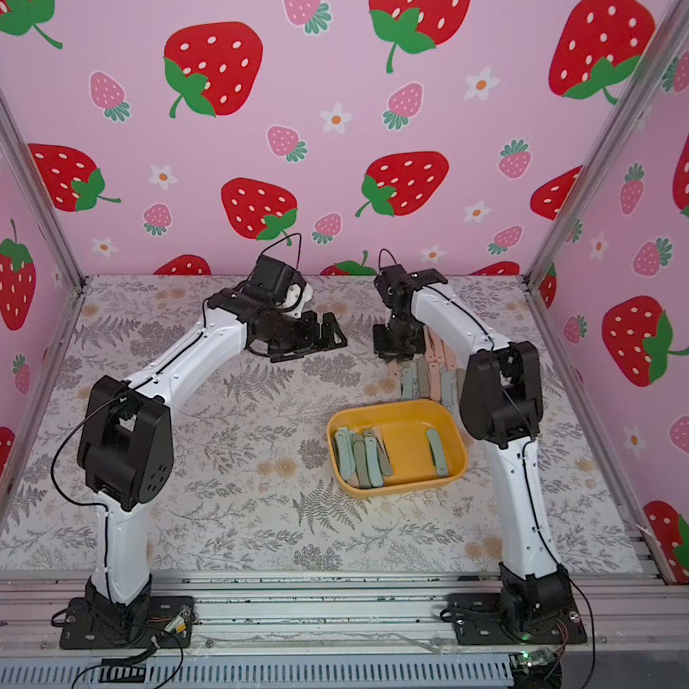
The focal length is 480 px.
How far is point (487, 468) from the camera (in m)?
0.683
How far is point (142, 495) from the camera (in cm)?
52.4
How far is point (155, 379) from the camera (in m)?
0.542
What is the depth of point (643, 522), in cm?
89.8
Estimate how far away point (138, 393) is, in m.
0.524
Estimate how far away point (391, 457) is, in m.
0.919
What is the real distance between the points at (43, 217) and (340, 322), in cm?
72.2
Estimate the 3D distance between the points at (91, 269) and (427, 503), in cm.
95.6
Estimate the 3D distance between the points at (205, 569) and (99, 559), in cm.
24.9
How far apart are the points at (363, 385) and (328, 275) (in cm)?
34.5
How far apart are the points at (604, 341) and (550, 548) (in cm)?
54.1
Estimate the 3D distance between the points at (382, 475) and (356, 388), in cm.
20.5
